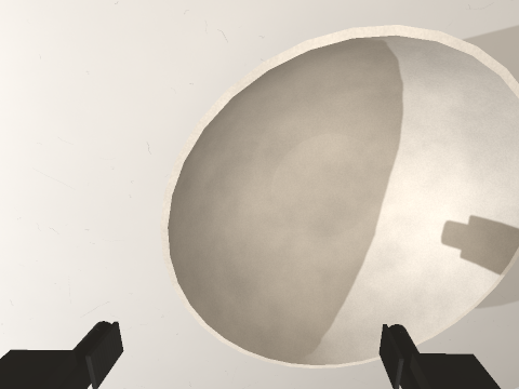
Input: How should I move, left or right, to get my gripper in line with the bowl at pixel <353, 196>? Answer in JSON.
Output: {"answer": "right"}
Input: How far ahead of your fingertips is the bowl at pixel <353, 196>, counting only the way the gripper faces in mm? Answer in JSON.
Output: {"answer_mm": 119}
